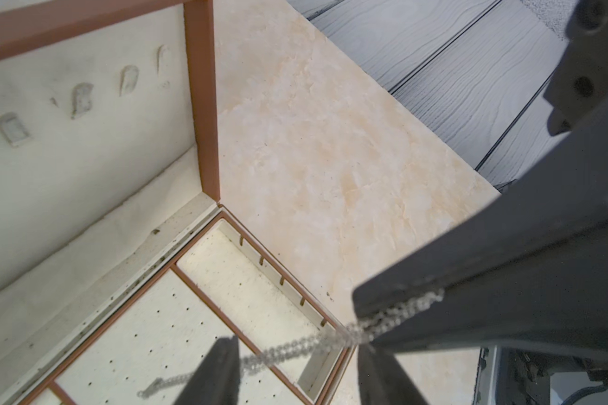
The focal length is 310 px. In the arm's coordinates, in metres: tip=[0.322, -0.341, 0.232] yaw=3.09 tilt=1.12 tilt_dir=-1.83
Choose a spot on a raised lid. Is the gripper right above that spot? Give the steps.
Raised lid: pixel (201, 66)
Going straight down, the gripper lands at: (188, 379)
Offset right in the image ~ -0.042 m, after correcting for the viewing angle (in raw pixels, the point is right of the landing spot)
Offset up in the image ~ 0.137 m
Image right, in the arm's axes = (cos(yaw), sin(yaw)) = (cos(3.09), sin(3.09)) = (-0.999, 0.052)
Image up, in the arm's axes = (-sin(yaw), cos(yaw)) = (-0.052, -0.999)
Move = offset right * image right + offset up * image up = -0.042 * (-0.999, 0.052) + 0.137 * (-0.052, -0.999) = (0.035, -0.139) m
New position = tip + move = (0.322, -0.341) + (0.035, -0.139) = (0.357, -0.480) m
Length of the move = sqrt(0.035**2 + (-0.139)**2) = 0.143 m
Lined up (within 0.02 m)? 0.143 >= 0.02, so no
